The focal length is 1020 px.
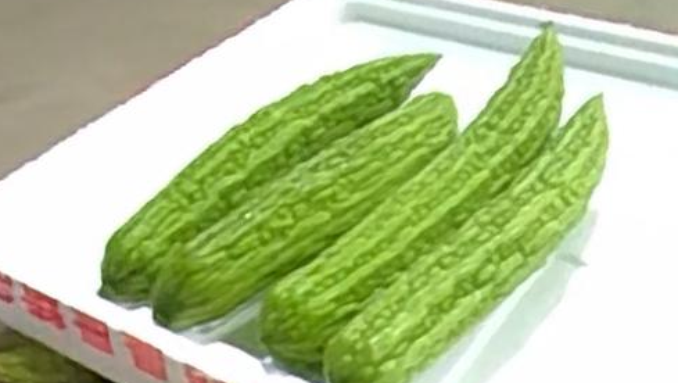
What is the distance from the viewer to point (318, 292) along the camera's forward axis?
1.607ft

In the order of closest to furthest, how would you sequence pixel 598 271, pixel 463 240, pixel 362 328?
1. pixel 362 328
2. pixel 463 240
3. pixel 598 271

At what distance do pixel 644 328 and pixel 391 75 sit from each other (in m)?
0.23

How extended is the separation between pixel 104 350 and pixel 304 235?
0.387 ft

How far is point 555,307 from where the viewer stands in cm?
54.7

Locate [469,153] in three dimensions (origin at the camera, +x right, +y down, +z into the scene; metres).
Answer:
(0.074, -0.022, 0.580)

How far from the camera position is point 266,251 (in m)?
0.52

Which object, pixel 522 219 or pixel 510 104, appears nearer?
pixel 522 219

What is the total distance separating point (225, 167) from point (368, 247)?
0.11 metres

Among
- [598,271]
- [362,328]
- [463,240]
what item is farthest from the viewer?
[598,271]

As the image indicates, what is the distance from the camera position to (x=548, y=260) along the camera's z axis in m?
0.56

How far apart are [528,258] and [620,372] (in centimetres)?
10.2

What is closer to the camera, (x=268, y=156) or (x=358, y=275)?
(x=358, y=275)

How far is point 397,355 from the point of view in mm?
454

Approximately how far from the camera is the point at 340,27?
2.879ft

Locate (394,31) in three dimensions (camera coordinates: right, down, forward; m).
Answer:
(0.049, -0.142, 0.905)

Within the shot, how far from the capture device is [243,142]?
0.60 meters

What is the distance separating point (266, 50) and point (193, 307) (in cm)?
36.8

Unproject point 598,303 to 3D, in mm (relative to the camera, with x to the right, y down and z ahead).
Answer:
(145, 63, 572)

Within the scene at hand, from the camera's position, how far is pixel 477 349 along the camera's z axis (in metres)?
0.52

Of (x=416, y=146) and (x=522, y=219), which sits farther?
(x=416, y=146)

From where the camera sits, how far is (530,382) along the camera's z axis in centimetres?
52.2
